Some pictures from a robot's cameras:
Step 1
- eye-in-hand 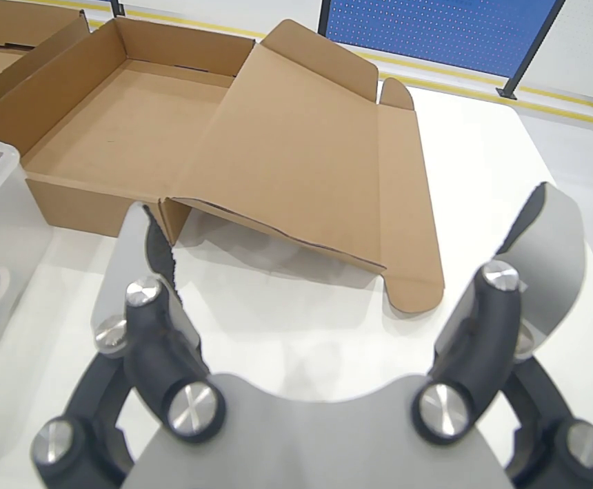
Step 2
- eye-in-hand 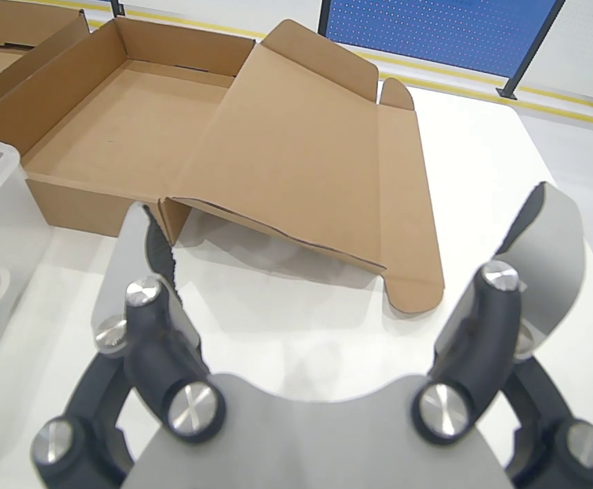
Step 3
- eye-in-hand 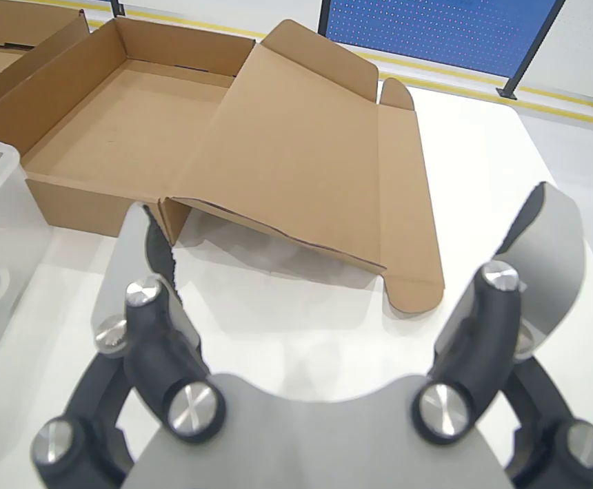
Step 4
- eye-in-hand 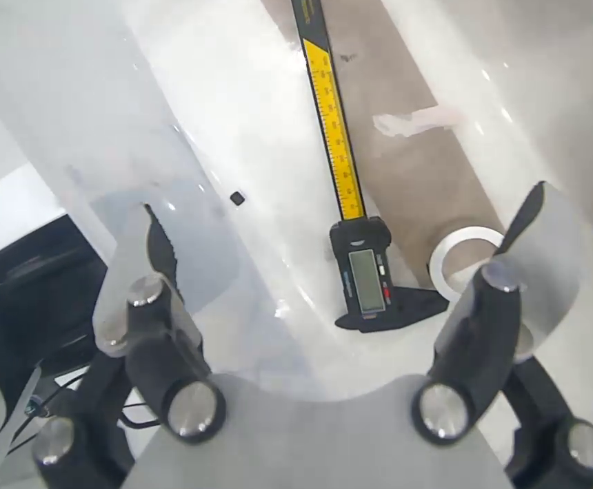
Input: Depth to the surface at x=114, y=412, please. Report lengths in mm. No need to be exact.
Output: 86 millimeters
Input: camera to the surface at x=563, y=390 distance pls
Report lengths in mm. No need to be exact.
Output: 217 millimeters
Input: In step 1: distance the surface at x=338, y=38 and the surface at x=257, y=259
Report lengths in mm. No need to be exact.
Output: 2412 millimeters
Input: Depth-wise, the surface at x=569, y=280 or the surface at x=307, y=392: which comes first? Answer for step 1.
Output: the surface at x=569, y=280
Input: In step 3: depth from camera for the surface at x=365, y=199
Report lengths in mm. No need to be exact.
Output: 358 millimeters
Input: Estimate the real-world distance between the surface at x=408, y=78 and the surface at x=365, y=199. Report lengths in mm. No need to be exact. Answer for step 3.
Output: 2198 millimeters
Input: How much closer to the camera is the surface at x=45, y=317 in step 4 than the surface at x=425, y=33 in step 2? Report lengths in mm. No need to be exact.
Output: 1334 millimeters
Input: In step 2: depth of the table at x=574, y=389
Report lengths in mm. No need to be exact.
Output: 277 millimeters
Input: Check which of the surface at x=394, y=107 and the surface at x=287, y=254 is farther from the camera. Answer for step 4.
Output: the surface at x=287, y=254
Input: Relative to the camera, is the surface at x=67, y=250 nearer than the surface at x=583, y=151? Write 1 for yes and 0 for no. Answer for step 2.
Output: 1
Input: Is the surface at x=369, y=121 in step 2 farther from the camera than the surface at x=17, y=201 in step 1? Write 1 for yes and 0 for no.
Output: 1
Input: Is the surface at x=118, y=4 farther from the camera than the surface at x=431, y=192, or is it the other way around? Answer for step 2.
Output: the surface at x=118, y=4
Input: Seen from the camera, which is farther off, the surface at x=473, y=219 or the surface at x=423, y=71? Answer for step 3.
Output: the surface at x=423, y=71
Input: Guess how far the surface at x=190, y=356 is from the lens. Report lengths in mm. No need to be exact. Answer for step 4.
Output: 79 millimeters
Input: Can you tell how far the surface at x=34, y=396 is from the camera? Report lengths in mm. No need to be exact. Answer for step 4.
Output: 798 millimeters
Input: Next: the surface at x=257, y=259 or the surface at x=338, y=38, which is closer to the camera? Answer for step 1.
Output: the surface at x=257, y=259
